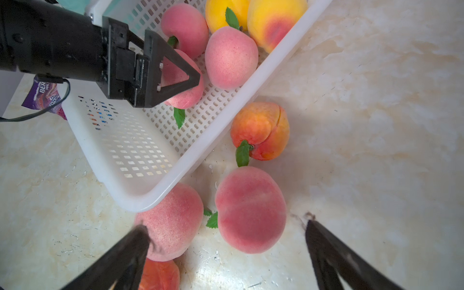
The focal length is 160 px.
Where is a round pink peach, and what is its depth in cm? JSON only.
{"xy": [251, 211], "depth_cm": 15.5}
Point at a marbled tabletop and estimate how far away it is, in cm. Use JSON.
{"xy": [376, 125], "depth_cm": 21.0}
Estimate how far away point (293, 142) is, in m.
0.232
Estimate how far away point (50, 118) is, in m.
0.397
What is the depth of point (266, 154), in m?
0.192
